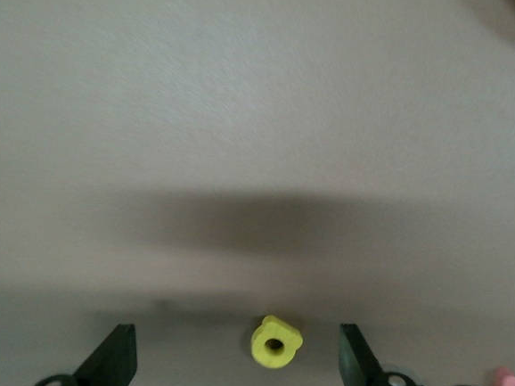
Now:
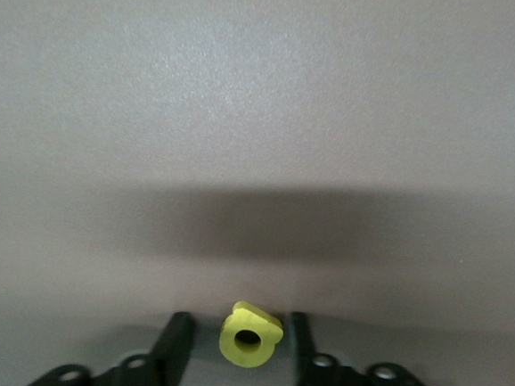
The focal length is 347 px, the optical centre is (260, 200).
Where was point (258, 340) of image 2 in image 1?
[282, 346]
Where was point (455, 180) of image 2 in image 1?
[436, 228]
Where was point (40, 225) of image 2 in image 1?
[113, 253]
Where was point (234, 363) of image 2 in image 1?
[263, 364]
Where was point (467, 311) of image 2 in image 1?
[441, 327]
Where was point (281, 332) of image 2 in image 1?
[301, 340]
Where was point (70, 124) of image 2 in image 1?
[144, 175]
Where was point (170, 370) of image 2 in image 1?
on the gripper
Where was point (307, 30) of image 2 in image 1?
[333, 114]
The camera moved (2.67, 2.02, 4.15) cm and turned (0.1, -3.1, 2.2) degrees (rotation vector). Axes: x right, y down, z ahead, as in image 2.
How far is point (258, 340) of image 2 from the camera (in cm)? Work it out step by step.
Same point in image 1: (282, 346)
Lens distortion: small
With the camera's turn undone = (282, 346) rotated by (-0.1, 3.1, -2.2) degrees = (307, 346)
Parallax in x = 307 − 258 = 49 px
Pixels from centre = 307 − 260 = 47 px
Depth = (focal length × move right − pixels from centre × move ahead) ÷ parallax = (347 × 2.67 − 47 × 4.15) ÷ 49 = (926.49 − 195.05) ÷ 49 = 731.44 ÷ 49 = 14.9 cm
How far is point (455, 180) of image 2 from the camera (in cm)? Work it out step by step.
Same point in image 1: (436, 228)
Lens distortion: small
With the camera's turn undone = (436, 228) rotated by (-0.1, 3.1, -2.2) degrees = (461, 222)
Parallax in y = 222 − 180 = 42 px
Pixels from centre = 222 − 200 = 22 px
Depth = (focal length × move down − pixels from centre × move ahead) ÷ parallax = (347 × 2.02 − 22 × 4.15) ÷ 42 = (700.94 − 91.3) ÷ 42 = 609.64 ÷ 42 = 14.5 cm
